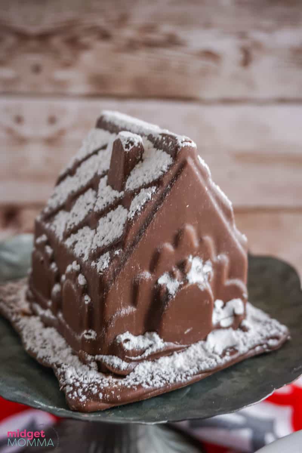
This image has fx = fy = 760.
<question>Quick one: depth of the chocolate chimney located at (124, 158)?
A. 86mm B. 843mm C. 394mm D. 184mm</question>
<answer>C</answer>
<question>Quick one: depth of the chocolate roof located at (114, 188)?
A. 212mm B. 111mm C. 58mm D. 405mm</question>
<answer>D</answer>
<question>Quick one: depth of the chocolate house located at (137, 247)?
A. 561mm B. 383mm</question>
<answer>B</answer>
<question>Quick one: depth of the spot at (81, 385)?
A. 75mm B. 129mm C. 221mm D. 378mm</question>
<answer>D</answer>
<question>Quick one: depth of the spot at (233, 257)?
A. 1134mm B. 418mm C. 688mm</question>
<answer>B</answer>
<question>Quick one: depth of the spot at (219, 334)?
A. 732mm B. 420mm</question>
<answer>B</answer>
